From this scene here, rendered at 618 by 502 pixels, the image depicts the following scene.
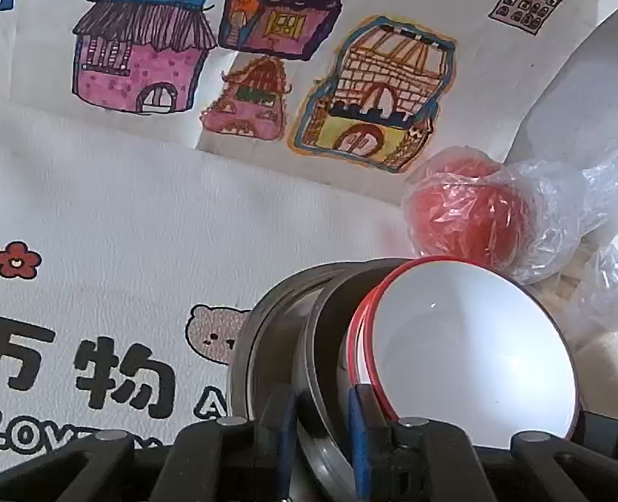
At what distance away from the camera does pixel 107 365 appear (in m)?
0.210

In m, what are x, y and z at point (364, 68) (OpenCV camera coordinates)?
(0.033, -0.109, 0.318)

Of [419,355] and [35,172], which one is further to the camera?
[35,172]

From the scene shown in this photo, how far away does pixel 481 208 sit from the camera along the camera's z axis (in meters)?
0.303

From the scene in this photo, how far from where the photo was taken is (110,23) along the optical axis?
0.278m

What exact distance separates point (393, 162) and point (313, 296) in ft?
0.508

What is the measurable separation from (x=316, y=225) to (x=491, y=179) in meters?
0.107

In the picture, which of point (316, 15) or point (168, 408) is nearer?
point (168, 408)

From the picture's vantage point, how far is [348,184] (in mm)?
362

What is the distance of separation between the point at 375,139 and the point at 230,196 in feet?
0.328

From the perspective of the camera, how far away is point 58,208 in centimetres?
25.6

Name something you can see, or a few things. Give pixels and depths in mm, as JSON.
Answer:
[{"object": "wrapped red fruit", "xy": [467, 208], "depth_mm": 305}, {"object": "steel plate", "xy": [256, 342], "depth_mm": 205}, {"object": "steel bowl", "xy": [323, 342], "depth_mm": 178}]

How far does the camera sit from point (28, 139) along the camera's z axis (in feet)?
0.920

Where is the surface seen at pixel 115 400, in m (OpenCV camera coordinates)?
(-0.075, 0.058, 0.200)

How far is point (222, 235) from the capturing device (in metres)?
0.292

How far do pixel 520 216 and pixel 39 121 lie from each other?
0.949 feet

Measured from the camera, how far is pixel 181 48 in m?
0.295

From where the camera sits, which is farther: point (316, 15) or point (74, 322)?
point (316, 15)
